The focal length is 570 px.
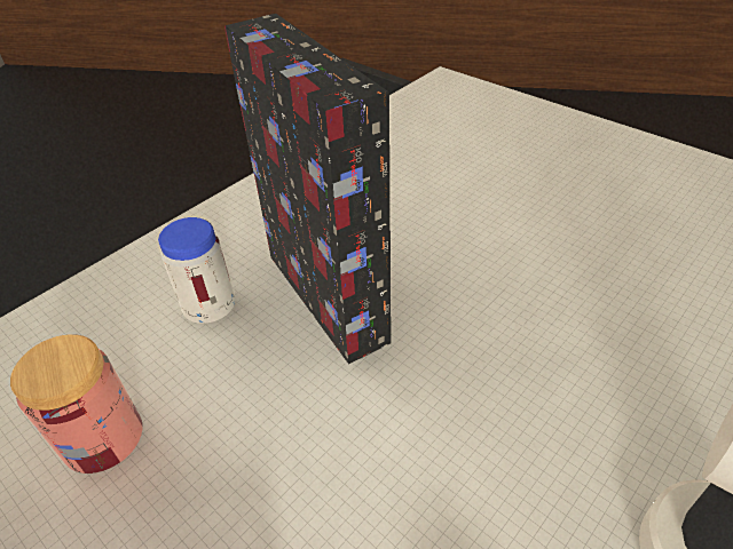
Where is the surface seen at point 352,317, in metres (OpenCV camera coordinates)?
(-0.015, 0.043, 0.565)

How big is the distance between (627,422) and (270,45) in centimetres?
48.0

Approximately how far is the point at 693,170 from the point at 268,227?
62.8 cm

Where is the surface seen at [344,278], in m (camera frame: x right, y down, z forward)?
(-0.021, 0.004, 0.524)

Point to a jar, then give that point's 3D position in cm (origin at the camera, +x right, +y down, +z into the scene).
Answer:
[77,403], at (-23.7, 10.5, 46.5)

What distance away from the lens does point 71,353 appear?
0.481m

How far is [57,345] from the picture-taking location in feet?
1.600

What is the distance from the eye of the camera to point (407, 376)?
1.960ft

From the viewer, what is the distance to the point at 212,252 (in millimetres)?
604

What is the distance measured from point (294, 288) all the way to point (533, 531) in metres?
0.366

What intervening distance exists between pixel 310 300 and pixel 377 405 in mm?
145

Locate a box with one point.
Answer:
(320, 176)

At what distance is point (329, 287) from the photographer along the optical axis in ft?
1.851

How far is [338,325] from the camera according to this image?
1.926ft

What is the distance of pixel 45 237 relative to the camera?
6.982ft

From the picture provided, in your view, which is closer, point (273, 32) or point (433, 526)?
point (433, 526)

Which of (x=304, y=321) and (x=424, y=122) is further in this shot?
(x=424, y=122)

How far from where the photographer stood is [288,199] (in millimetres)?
571

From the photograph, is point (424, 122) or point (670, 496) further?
point (424, 122)
